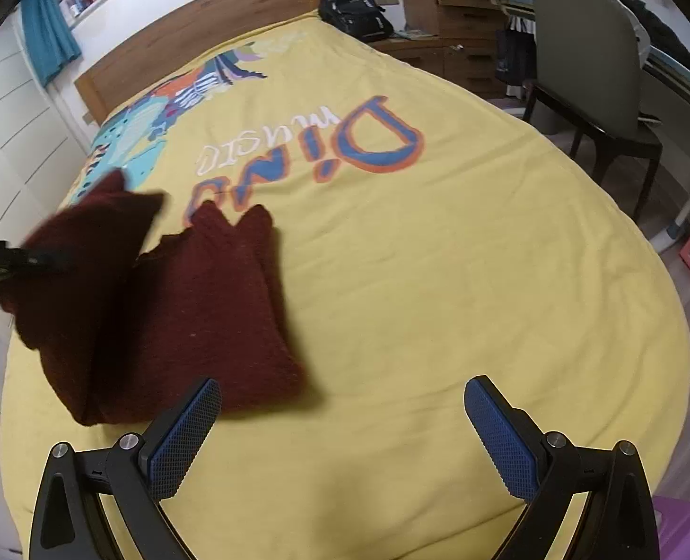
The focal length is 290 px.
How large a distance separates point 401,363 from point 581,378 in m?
0.158

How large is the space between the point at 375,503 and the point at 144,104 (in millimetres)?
1645

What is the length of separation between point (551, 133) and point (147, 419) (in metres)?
1.875

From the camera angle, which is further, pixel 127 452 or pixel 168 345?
pixel 168 345

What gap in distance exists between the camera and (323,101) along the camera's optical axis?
523 millimetres

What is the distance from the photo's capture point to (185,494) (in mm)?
182

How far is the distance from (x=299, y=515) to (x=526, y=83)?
1.781m

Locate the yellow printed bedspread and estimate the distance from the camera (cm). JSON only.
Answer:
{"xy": [445, 276], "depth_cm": 24.8}

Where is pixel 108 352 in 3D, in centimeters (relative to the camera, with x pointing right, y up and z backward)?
(-26.5, -7.8, -24.0)

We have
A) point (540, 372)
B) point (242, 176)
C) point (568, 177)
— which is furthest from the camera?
point (242, 176)

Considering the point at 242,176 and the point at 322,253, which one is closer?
the point at 322,253

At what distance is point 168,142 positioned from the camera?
0.631m

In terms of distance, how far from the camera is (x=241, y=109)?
23.84 inches

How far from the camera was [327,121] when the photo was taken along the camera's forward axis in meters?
0.458

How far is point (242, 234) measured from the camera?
27.8cm

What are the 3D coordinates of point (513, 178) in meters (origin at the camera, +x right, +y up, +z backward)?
(0.204, 0.126, -0.299)

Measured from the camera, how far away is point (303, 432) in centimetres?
20.2

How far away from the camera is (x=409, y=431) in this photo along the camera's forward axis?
18.8 cm
